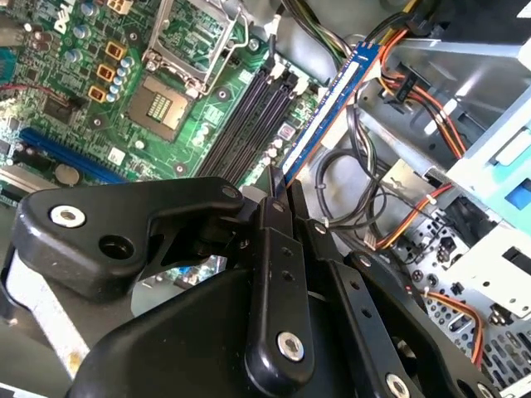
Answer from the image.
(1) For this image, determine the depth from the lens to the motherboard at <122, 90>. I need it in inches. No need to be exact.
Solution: It's 10 inches away.
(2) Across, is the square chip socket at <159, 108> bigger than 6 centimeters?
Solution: nope
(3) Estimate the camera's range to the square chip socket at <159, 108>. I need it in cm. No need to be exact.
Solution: I'd estimate 26 centimeters.
